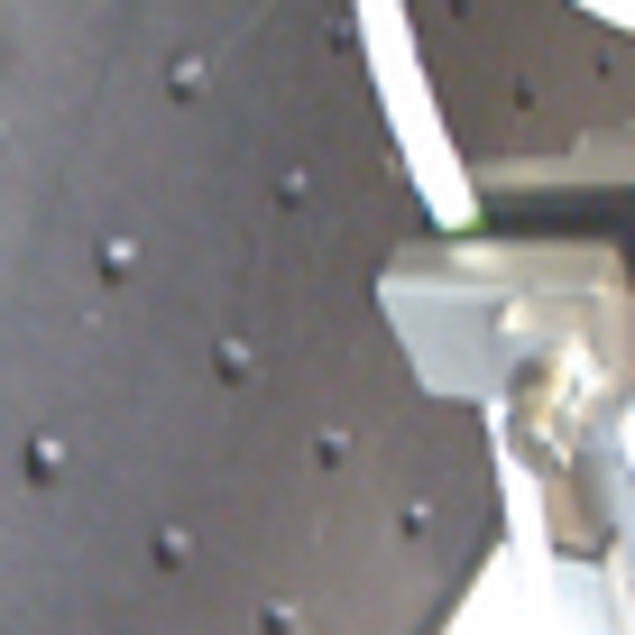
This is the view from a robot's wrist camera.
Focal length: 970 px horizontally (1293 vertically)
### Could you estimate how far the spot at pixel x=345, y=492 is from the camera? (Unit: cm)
That's 17.0 centimetres.

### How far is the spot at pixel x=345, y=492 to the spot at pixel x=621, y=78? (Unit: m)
~0.116 metres

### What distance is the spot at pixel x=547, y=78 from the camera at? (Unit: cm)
Its depth is about 21.0 centimetres.

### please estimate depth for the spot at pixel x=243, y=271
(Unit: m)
0.154 metres or so.

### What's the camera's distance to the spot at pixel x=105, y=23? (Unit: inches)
I'd estimate 5.4 inches.

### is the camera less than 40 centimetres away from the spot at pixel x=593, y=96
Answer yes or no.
yes

